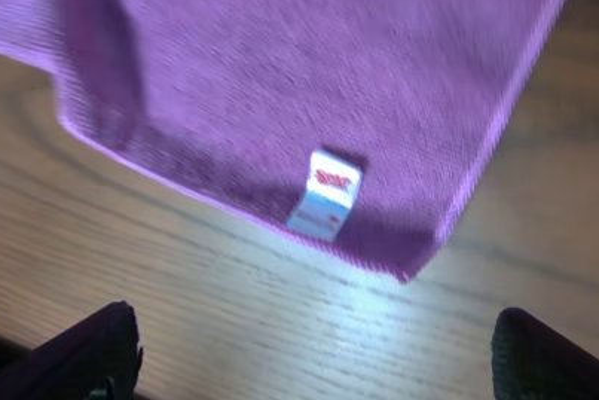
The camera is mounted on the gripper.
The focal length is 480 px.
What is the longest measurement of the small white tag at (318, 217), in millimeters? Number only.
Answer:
36
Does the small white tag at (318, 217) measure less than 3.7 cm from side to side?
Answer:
Yes.
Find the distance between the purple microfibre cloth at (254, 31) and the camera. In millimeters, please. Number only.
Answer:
200
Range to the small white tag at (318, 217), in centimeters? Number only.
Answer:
20.8
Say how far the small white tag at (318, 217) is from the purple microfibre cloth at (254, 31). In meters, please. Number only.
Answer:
0.083
